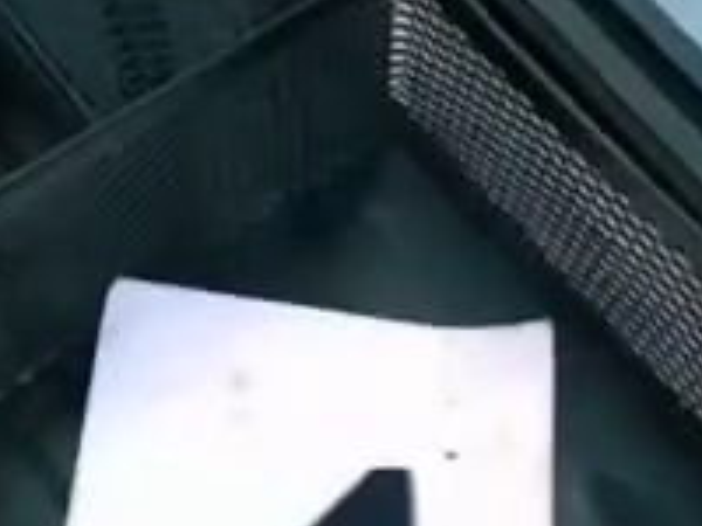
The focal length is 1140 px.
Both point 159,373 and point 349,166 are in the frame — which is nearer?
point 159,373

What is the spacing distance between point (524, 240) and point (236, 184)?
2.04 inches

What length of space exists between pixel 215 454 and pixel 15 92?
0.081 m

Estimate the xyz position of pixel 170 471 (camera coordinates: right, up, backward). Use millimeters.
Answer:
(-28, -32, -174)

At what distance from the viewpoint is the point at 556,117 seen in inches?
6.79

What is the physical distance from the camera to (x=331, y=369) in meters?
0.183

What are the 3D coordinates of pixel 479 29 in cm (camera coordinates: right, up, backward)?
(1.9, 3.5, -17.2)

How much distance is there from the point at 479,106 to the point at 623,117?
0.088ft

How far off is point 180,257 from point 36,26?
4.4 centimetres

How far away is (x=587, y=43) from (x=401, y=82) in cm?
3.4

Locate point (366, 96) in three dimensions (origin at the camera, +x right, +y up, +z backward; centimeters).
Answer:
(0.3, 2.8, -19.6)

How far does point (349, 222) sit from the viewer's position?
8.04 inches

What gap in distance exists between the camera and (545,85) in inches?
6.71

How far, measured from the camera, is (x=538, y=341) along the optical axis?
186 millimetres

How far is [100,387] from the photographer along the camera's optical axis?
18.1cm

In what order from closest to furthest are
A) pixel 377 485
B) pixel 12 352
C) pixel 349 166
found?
pixel 377 485, pixel 12 352, pixel 349 166

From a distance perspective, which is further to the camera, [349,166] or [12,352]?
[349,166]

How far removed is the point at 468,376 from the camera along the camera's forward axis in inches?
7.16

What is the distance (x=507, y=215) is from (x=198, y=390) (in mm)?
63

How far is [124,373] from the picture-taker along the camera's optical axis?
182 millimetres

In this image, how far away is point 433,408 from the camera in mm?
179

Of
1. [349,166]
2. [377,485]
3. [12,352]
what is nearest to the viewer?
[377,485]
